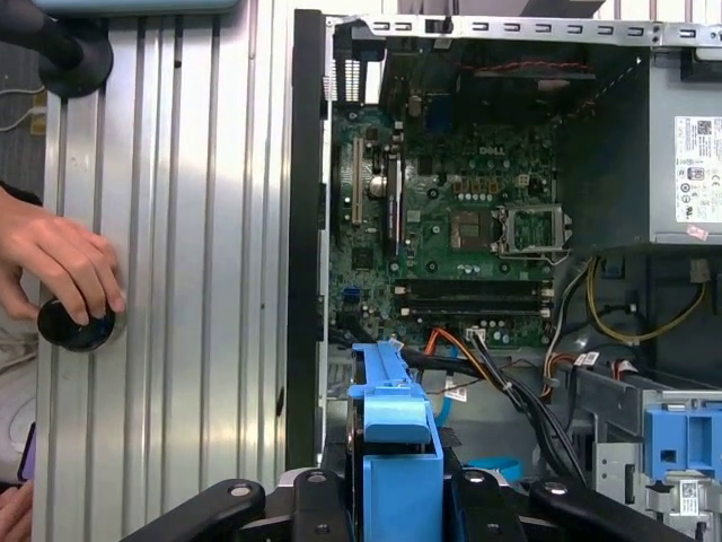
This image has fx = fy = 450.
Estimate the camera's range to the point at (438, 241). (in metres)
0.458 metres

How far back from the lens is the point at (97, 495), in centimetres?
46.3 centimetres

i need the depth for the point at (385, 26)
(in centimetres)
30.5 centimetres

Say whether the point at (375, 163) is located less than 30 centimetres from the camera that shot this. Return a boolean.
false

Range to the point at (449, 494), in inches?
4.6 inches

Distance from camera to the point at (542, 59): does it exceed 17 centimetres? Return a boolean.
true

